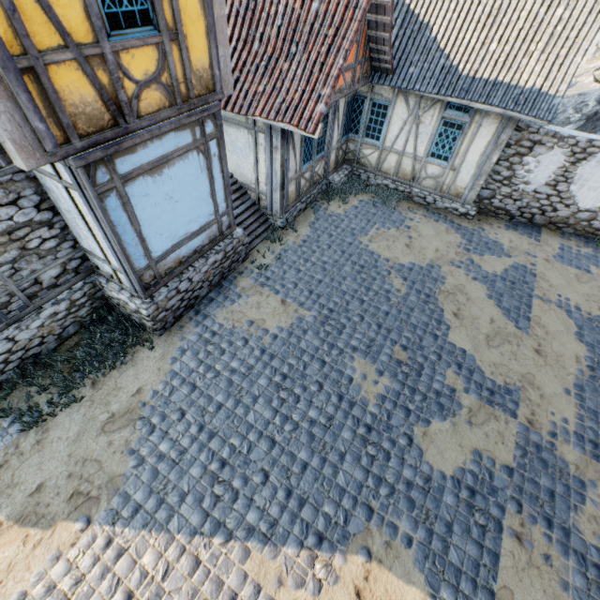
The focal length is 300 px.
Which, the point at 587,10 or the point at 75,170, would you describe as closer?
the point at 75,170

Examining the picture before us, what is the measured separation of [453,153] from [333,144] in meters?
3.99

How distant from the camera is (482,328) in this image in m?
7.71

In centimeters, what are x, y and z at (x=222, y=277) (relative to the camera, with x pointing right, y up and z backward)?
(-209, 60, -812)

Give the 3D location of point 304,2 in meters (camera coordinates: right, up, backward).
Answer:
(0.09, 6.55, -6.60)

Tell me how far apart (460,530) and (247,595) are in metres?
3.51

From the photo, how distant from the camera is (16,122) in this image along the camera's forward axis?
354cm

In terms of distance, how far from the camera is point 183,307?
23.6 feet

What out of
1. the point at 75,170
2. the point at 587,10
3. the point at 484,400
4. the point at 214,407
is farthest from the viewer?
the point at 587,10

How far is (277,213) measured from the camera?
31.1ft

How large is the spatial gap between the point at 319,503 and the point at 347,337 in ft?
11.3

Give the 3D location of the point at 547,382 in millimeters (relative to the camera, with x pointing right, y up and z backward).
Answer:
(5632, -1870, -6840)

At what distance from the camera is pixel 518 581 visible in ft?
15.1

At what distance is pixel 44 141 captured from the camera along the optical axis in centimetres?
380

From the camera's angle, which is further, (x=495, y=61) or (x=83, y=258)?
(x=495, y=61)

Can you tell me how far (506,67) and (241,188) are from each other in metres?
8.09

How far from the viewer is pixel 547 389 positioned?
6.72 meters

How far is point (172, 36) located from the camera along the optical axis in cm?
458

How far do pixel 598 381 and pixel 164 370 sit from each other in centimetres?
984

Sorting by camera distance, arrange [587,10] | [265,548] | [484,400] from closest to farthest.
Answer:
[265,548] < [484,400] < [587,10]

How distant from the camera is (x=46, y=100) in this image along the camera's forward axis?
12.1 feet

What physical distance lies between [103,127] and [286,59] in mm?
4752

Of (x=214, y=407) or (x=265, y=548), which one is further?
(x=214, y=407)
